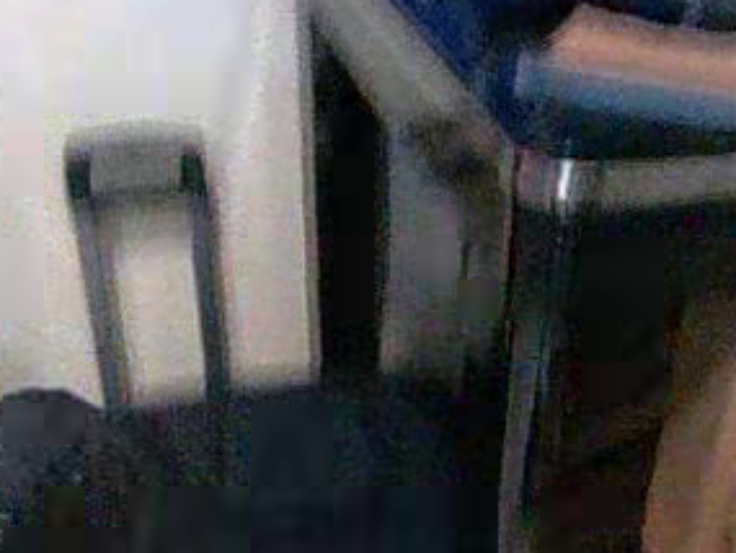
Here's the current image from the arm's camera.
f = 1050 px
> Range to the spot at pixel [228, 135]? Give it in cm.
Maybe 107.4cm.
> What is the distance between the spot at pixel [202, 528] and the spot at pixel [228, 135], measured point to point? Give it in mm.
Around 417mm, point to point.
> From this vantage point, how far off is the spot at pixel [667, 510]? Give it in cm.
That's 53.8cm.
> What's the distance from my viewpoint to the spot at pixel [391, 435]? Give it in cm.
It's 92.8cm away.
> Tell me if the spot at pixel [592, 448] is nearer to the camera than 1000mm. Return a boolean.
true
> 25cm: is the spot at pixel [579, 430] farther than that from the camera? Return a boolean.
true
